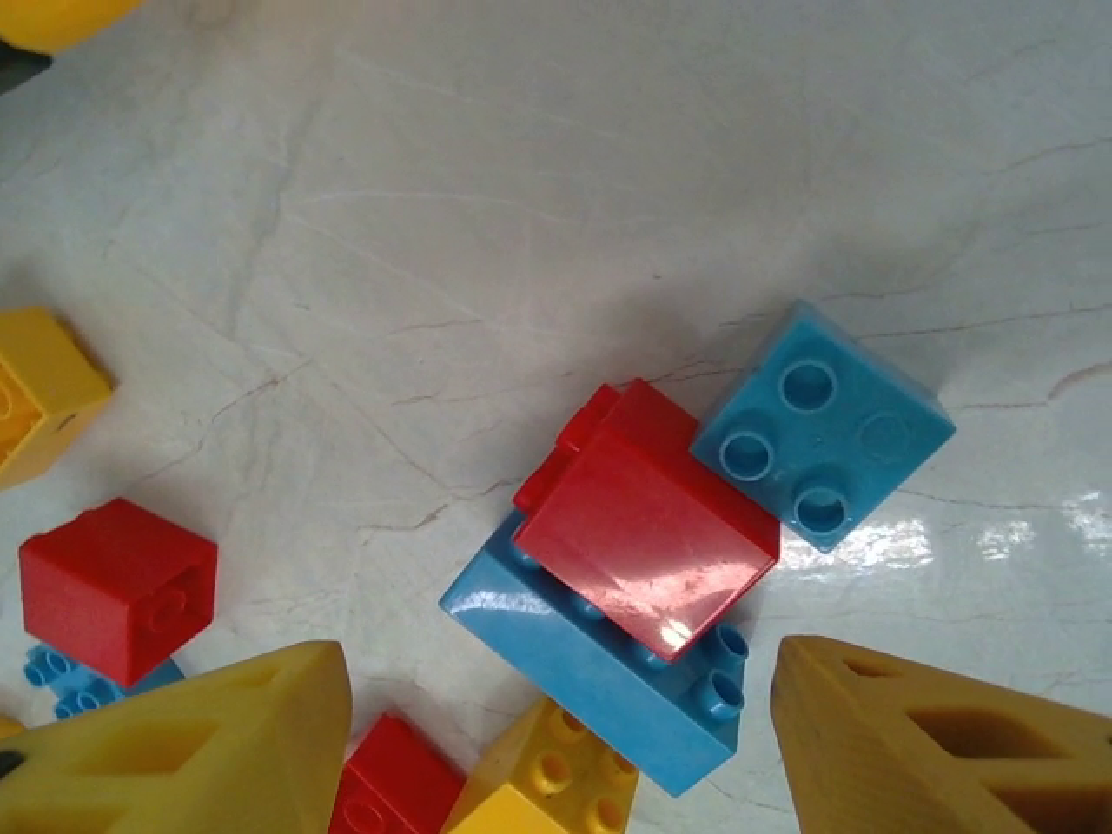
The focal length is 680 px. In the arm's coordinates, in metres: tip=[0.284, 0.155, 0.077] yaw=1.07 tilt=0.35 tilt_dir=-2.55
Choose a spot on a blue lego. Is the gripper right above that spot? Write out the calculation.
Blue lego: at (666, 716)
Where the gripper would land: (616, 558)
Offset right in the picture ≈ 0.010 m
Offset up in the picture ≈ -0.035 m
Picture right, in the arm's axes = (cos(yaw), sin(yaw)) = (cos(1.07), sin(1.07)) = (0.480, 0.877)
Picture up, in the arm's axes = (-sin(yaw), cos(yaw)) = (-0.877, 0.480)
Move = offset right * picture right + offset up * picture up = 0.010 * (0.480, 0.877) + (-0.035) * (-0.877, 0.480) = (0.035, -0.008) m
Goal = tip + move = (0.284, 0.155) + (0.035, -0.008) = (0.319, 0.147) m
Distance to move = sqrt(0.035^2 + (-0.008)^2) = 0.036 m
Lined up (within 0.02 m)? 0.036 >= 0.02, so no
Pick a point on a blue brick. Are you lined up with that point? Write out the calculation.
Blue brick: at (82, 690)
Where the gripper would land: (616, 558)
Offset right in the picture ≈ -0.175 m
Offset up in the picture ≈ -0.083 m
Picture right, in the arm's axes = (cos(yaw), sin(yaw)) = (cos(1.07), sin(1.07)) = (0.480, 0.877)
Picture up, in the arm's axes = (-sin(yaw), cos(yaw)) = (-0.877, 0.480)
Move = offset right * picture right + offset up * picture up = -0.175 * (0.480, 0.877) + (-0.083) * (-0.877, 0.480) = (-0.011, -0.193) m
Goal = tip + move = (0.284, 0.155) + (-0.011, -0.193) = (0.273, -0.038) m
Distance to move = sqrt((-0.011)^2 + (-0.193)^2) = 0.193 m
Lined up (within 0.02 m)? 0.193 >= 0.02, so no
